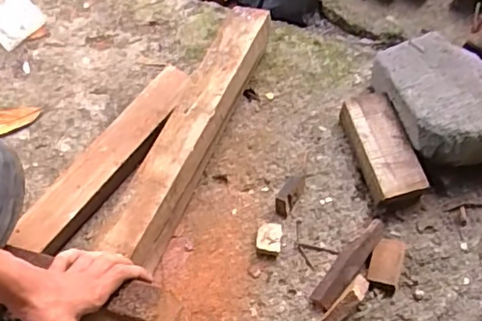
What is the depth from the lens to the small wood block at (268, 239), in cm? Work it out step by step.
Edge pixels: (268, 222), (268, 256)
Physical span across the line of sight ≈ 4.5 cm
Span in pixels = 256 − 222 = 34 px
Focal length ≈ 540 px
Distance from the camera = focal length × physical span / span in pixels = 540 × 4.5 / 34 = 71.5 cm
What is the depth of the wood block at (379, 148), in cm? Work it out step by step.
Edge pixels: (358, 95), (404, 199)
Physical span across the line of sight ≈ 15.9 cm
Span in pixels = √((404 − 358)² + (199 − 95)²) = 114 px
Distance from the camera = focal length × physical span / span in pixels = 540 × 15.9 / 114 = 75.3 cm
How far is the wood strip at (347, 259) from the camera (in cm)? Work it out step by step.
Edge pixels: (382, 221), (314, 306)
Physical span across the line of sight ≈ 13.9 cm
Span in pixels = √((382 − 314)² + (306 − 221)²) = 109 px
Distance from the camera = focal length × physical span / span in pixels = 540 × 13.9 / 109 = 68.9 cm
